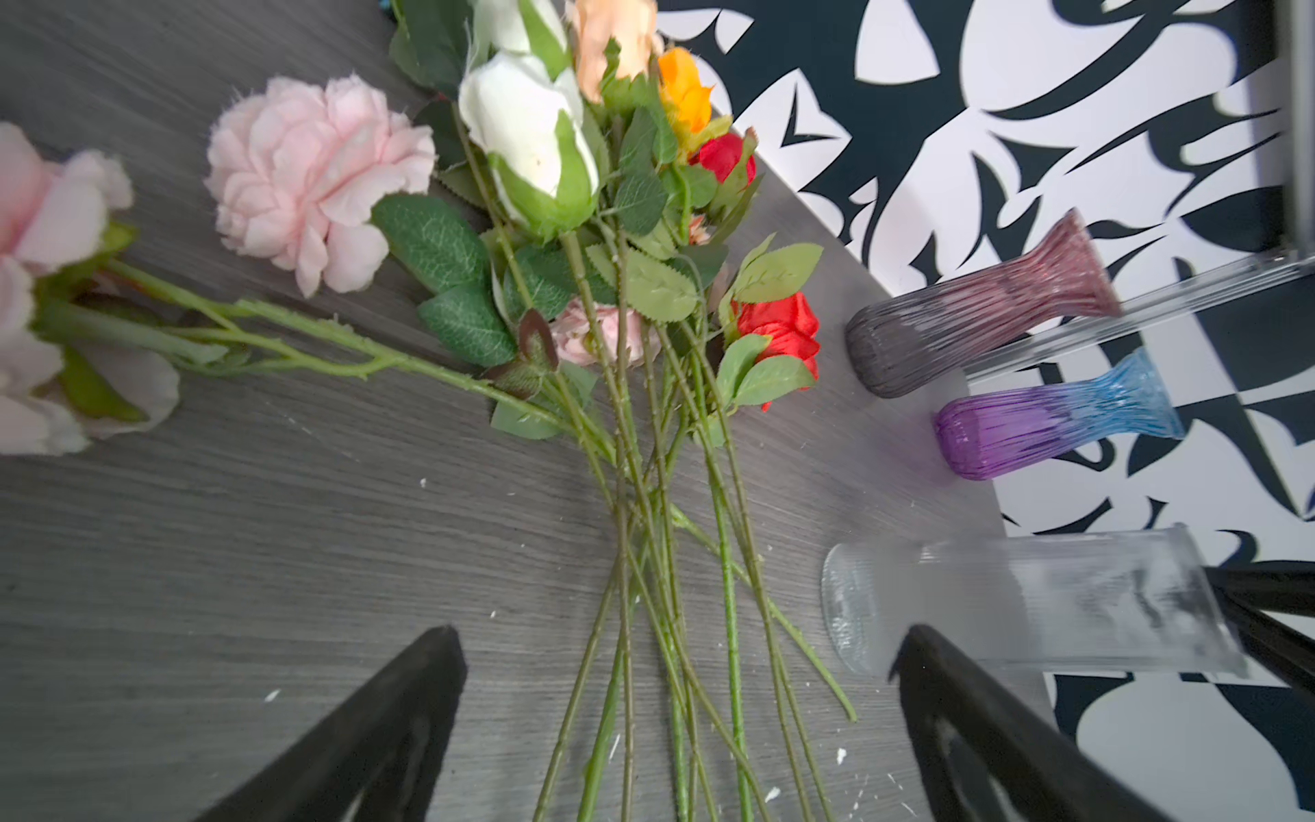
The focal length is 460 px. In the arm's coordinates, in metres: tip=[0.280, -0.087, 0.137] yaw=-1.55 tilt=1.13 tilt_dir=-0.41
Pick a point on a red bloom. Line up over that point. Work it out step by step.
Red bloom: pixel (719, 155)
Where the gripper would land: (453, 662)
Gap right in the image ≈ 0.097 m
Gap up in the image ≈ 0.300 m
Image right, in the arm's axes = (cos(yaw), sin(yaw)) = (cos(-1.55), sin(-1.55)) = (0.021, -1.000)
Image up, in the arm's axes = (-sin(yaw), cos(yaw)) = (1.000, 0.021)
Move = gap right × image right + gap up × image up = 0.097 × (0.021, -1.000) + 0.300 × (1.000, 0.021) = (0.302, -0.091) m
Target = tip + move = (0.280, -0.087) + (0.302, -0.091) = (0.582, -0.178) m
Length of the move = √(0.302² + (-0.091)²) = 0.315 m
Already lined up (within 0.02 m)? 0.315 ≥ 0.02, so no
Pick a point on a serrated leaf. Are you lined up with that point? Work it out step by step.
Serrated leaf: pixel (778, 375)
Where the gripper would land: (453, 662)
Gap right in the image ≈ 0.156 m
Gap up in the image ≈ 0.156 m
Image right, in the arm's axes = (cos(yaw), sin(yaw)) = (cos(-1.55), sin(-1.55)) = (0.021, -1.000)
Image up, in the arm's axes = (-sin(yaw), cos(yaw)) = (1.000, 0.021)
Move = gap right × image right + gap up × image up = 0.156 × (0.021, -1.000) + 0.156 × (1.000, 0.021) = (0.159, -0.153) m
Target = tip + move = (0.280, -0.087) + (0.159, -0.153) = (0.439, -0.240) m
Length of the move = √(0.159² + (-0.153)²) = 0.221 m
Lined up (within 0.02 m)? 0.221 ≥ 0.02, so no
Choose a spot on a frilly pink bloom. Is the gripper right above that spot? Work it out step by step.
Frilly pink bloom: pixel (312, 149)
Where the gripper would land: (453, 662)
Gap right in the image ≈ -0.094 m
Gap up in the image ≈ 0.134 m
Image right, in the arm's axes = (cos(yaw), sin(yaw)) = (cos(-1.55), sin(-1.55)) = (0.021, -1.000)
Image up, in the arm's axes = (-sin(yaw), cos(yaw)) = (1.000, 0.021)
Move = gap right × image right + gap up × image up = -0.094 × (0.021, -1.000) + 0.134 × (1.000, 0.021) = (0.132, 0.097) m
Target = tip + move = (0.280, -0.087) + (0.132, 0.097) = (0.412, 0.010) m
Length of the move = √(0.132² + 0.097²) = 0.164 m
Lined up (within 0.02 m)? 0.164 ≥ 0.02, so no
